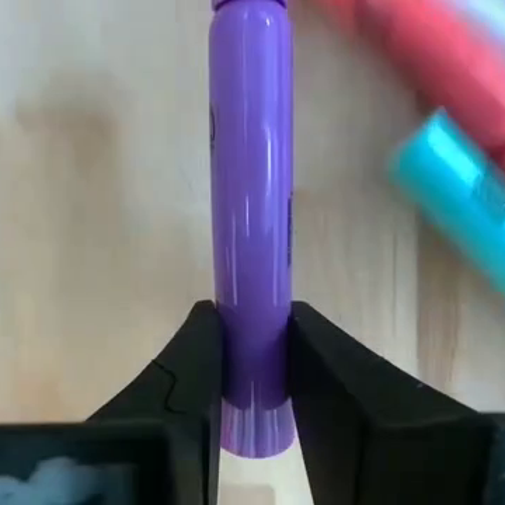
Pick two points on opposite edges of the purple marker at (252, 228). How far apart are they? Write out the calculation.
Real size ≈ 1.6 cm
Endpoints: (212, 229), (290, 228)
Apparent size = sqrt((290 - 212)^2 + (229 - 228)^2) = 78 px
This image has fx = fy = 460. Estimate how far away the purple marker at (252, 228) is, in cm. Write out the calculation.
Distance = focal length * real size / apparent size = 460 * 1.6 / 78 = 9.4 cm
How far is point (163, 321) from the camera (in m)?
0.145
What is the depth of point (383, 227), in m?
0.131
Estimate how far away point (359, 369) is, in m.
0.072
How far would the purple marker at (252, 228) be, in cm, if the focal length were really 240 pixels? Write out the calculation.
Distance = focal length * real size / apparent size = 240 * 1.6 / 78 = 4.9 cm
